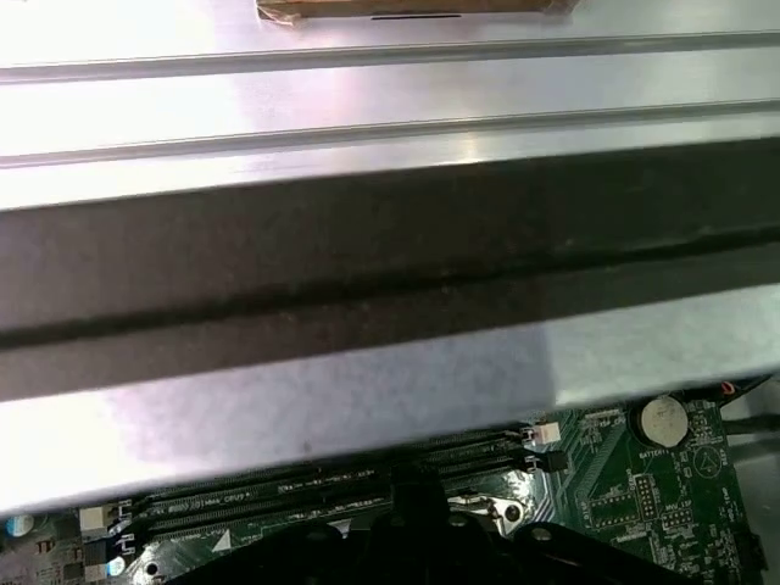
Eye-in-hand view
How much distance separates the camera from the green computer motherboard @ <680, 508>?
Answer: 187 millimetres
